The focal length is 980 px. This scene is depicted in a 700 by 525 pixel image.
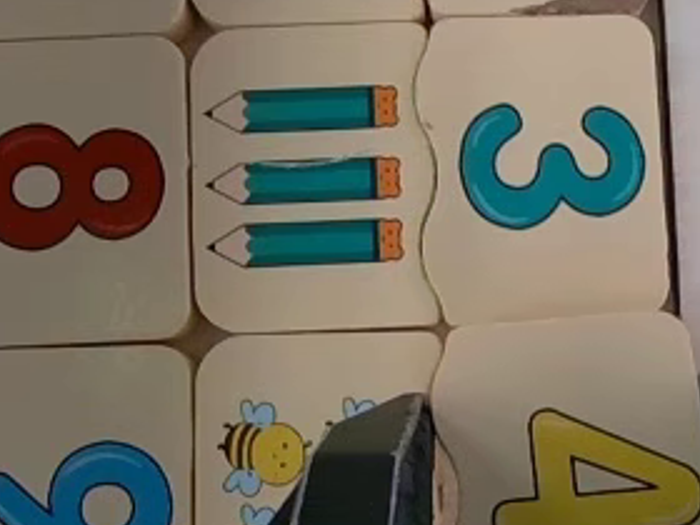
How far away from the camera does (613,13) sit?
115 mm

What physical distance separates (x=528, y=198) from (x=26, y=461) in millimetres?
64

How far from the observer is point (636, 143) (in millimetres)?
112

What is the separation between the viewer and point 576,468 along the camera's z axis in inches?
4.08

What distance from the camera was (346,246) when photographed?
113mm

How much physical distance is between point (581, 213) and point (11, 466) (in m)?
0.07

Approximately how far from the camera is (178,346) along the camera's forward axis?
0.11 meters

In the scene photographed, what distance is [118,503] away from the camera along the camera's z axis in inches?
4.38

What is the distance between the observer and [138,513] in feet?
0.36

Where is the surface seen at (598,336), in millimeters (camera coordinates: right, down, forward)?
(28, 8, 107)

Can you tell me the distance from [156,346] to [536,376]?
0.04 metres

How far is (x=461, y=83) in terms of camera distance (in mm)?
115

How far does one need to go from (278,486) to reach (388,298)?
2.4 centimetres

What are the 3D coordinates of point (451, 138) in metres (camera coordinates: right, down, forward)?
(0.012, -0.014, 0.114)

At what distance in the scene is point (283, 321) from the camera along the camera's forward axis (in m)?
0.11

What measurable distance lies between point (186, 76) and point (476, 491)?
0.06m

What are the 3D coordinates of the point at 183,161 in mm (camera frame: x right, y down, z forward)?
(-19, -11, 117)

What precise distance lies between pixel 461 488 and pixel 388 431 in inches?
0.85
